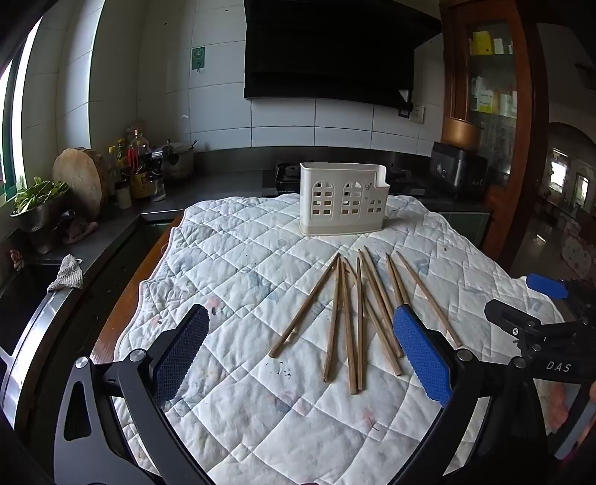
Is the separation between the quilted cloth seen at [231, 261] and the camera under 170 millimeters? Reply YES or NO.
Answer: NO.
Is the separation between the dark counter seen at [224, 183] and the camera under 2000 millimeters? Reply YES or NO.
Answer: YES.
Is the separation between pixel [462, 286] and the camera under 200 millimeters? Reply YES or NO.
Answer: NO.
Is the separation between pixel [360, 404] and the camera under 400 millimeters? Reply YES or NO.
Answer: YES.
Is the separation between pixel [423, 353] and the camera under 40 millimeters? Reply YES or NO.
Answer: NO.
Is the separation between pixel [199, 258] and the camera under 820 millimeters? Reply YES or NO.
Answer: YES.
